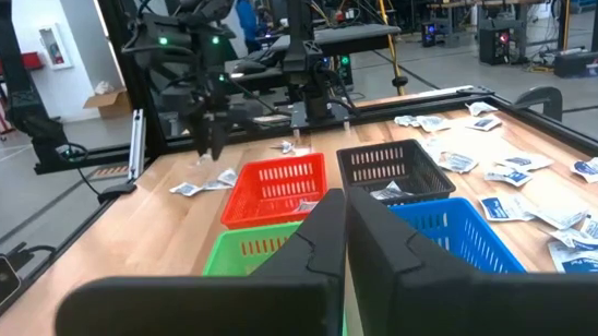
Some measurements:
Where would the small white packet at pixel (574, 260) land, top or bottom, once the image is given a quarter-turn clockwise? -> bottom
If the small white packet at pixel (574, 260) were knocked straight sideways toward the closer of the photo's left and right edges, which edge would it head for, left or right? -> right
